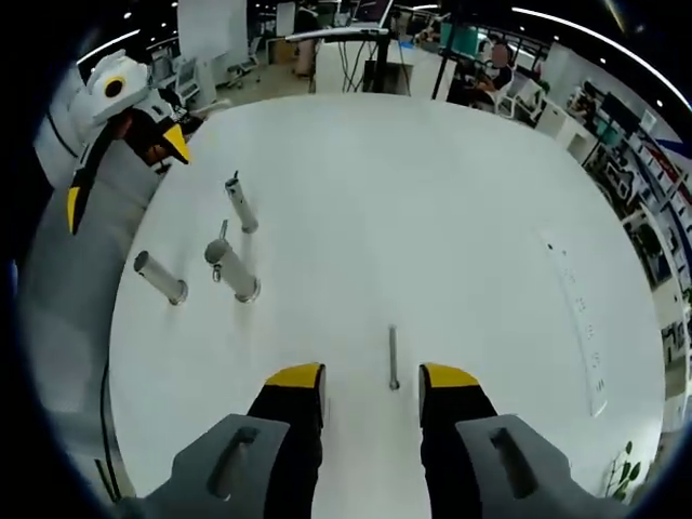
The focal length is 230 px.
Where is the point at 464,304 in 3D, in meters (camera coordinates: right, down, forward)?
(0.093, 0.035, 0.188)

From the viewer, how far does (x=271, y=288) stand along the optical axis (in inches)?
7.23

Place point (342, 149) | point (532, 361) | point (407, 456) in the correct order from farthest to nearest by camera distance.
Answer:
point (342, 149)
point (532, 361)
point (407, 456)

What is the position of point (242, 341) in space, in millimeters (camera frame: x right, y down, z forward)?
(-92, 60, 158)

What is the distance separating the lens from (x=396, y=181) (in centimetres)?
26.4

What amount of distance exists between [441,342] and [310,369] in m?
0.115

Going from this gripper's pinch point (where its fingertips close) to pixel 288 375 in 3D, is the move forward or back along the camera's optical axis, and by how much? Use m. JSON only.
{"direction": "back", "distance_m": 0.034}

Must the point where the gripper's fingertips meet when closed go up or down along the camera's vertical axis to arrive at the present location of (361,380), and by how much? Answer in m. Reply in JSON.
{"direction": "down", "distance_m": 0.021}

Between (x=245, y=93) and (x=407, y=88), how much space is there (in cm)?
229.8

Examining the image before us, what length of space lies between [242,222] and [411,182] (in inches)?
7.81

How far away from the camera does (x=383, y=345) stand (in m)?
0.167

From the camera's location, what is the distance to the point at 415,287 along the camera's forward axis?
0.637 feet

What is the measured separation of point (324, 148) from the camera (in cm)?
29.2

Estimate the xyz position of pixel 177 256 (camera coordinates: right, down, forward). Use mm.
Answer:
(-193, -9, 190)

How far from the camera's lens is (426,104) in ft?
1.429

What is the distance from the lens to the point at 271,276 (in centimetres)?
18.9

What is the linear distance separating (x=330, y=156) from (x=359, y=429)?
304mm

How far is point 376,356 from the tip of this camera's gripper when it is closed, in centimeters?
3.8

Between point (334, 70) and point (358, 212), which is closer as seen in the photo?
point (358, 212)

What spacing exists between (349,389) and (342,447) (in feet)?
0.150

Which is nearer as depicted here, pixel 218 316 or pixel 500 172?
pixel 218 316

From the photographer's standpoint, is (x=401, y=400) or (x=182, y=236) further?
(x=182, y=236)

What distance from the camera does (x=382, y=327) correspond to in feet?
0.572

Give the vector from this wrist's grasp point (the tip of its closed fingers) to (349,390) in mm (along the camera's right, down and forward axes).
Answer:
(-11, 28, 23)

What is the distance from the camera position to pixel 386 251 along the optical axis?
0.691 feet

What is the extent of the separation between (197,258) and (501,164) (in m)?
0.468

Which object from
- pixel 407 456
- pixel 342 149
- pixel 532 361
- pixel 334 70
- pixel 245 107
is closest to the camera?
pixel 407 456
